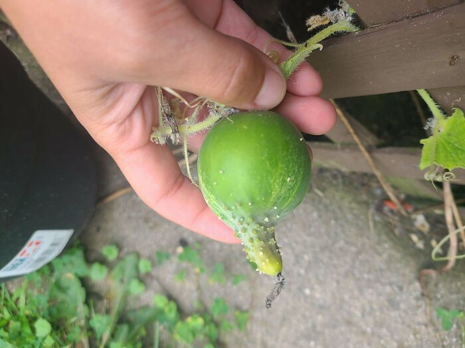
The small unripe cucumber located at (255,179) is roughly 47 mm across.
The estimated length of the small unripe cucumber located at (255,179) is 68 mm.
